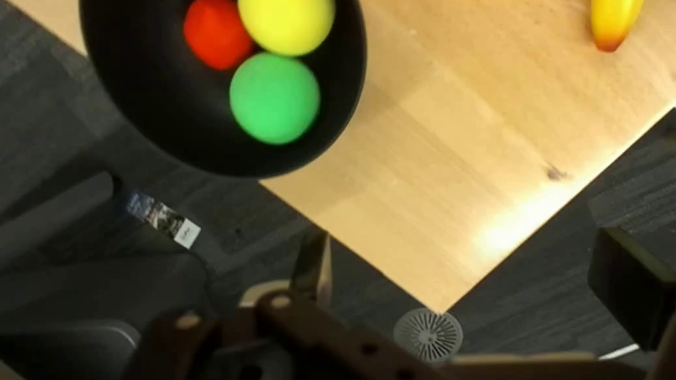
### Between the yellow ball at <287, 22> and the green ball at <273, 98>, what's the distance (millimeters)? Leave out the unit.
47

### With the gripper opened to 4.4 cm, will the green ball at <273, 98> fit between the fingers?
Nope.

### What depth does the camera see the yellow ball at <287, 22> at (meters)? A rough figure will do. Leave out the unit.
0.29

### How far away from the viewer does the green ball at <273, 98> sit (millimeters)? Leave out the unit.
309

